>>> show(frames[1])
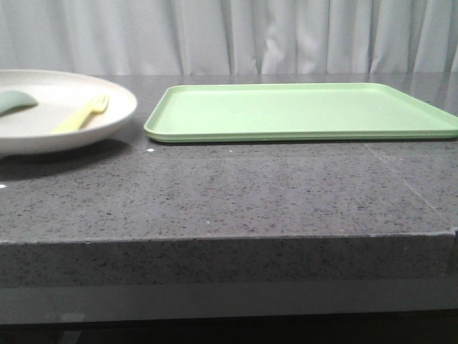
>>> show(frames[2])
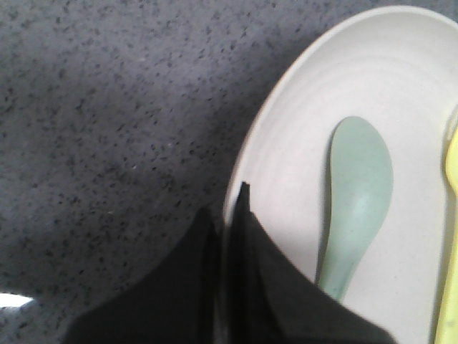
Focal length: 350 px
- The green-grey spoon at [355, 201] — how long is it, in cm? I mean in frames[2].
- About 8.6 cm.
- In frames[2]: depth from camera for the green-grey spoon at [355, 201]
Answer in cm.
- About 18.6 cm.
